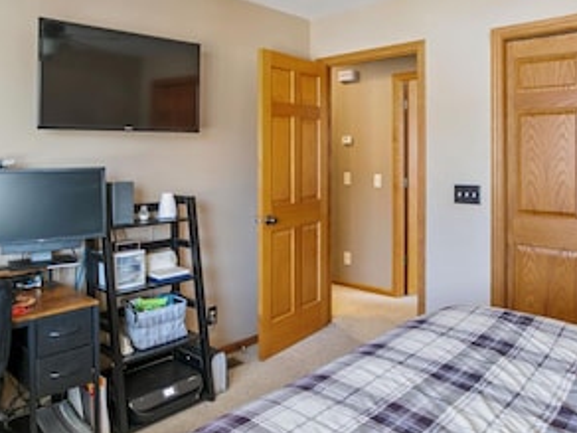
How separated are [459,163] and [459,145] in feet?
0.37

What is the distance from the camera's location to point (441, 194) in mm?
3229

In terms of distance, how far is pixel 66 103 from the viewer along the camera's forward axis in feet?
8.15

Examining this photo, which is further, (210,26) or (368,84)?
(368,84)

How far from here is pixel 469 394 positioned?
1.41 metres

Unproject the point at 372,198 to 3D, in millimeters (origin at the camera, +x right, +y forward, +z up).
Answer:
(837, 4984, 188)

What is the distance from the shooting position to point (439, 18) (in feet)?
10.4

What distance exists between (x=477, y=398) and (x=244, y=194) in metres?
2.40

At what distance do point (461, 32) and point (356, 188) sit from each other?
2.22 m

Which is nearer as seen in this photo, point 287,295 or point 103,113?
point 103,113

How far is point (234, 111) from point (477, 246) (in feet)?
6.02

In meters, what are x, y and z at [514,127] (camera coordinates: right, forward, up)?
(1.35, 2.97, 0.54)

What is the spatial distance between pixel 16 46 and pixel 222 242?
169cm

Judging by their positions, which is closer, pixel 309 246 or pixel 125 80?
pixel 125 80

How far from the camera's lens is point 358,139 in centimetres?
500

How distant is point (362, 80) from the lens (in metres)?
4.88

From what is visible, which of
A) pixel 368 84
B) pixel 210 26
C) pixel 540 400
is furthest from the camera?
pixel 368 84

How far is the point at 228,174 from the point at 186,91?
68 centimetres

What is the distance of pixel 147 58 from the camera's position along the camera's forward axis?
2779mm

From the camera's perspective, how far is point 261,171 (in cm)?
325

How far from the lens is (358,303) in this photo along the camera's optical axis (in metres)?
4.67

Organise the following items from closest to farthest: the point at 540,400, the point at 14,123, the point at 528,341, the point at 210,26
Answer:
the point at 540,400 < the point at 528,341 < the point at 14,123 < the point at 210,26

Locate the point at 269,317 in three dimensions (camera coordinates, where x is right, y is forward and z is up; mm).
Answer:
(-130, 3362, -671)
